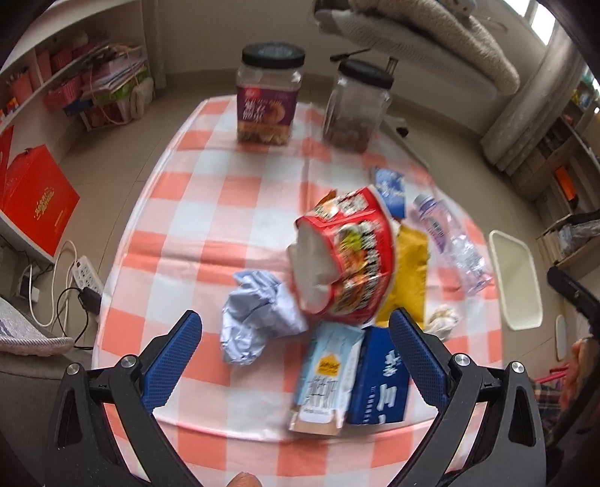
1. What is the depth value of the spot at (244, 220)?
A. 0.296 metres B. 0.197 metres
A
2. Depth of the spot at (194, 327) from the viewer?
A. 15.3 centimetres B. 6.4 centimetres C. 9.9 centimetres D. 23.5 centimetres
C
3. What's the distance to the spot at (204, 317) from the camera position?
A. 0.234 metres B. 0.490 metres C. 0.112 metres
A
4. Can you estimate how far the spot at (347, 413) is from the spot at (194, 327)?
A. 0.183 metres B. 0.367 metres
A
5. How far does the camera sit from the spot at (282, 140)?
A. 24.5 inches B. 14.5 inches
B
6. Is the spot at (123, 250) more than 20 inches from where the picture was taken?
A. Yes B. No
B
